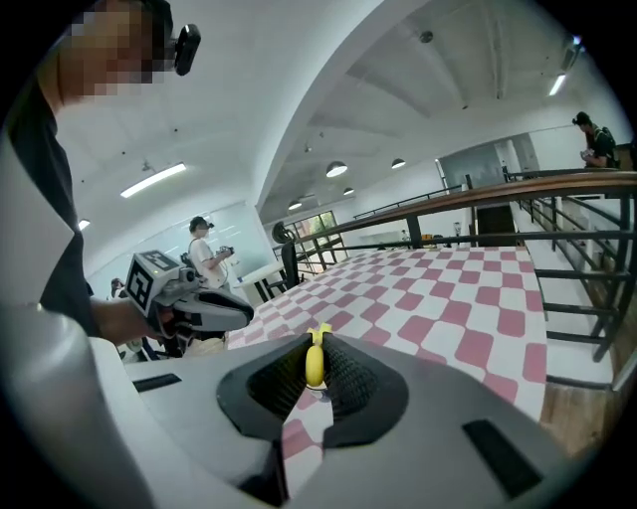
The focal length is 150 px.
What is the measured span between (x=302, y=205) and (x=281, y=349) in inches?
228.68

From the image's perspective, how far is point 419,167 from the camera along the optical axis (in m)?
4.076

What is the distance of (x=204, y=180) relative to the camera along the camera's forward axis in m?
2.552

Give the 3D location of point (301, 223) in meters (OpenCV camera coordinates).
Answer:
(-0.711, -1.375, 5.740)

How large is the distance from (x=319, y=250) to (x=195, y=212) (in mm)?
2820

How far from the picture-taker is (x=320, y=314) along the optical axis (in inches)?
20.20

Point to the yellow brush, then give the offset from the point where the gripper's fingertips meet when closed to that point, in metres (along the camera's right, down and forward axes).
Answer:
(314,363), offset (0.004, 0.013, -0.024)

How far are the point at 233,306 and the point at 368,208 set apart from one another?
687.1 centimetres

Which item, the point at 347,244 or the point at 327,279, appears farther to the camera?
the point at 347,244

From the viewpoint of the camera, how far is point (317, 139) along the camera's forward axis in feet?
9.932

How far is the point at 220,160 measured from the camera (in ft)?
8.423

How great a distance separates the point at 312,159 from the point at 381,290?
4524mm

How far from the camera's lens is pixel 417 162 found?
4.020 meters

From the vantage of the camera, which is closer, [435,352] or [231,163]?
[435,352]

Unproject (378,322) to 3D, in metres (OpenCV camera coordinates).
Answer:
(0.160, 0.174, 0.371)

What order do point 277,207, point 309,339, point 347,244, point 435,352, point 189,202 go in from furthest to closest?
point 347,244
point 277,207
point 189,202
point 435,352
point 309,339

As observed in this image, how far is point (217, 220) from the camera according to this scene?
2805 mm

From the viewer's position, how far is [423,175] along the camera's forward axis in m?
4.107
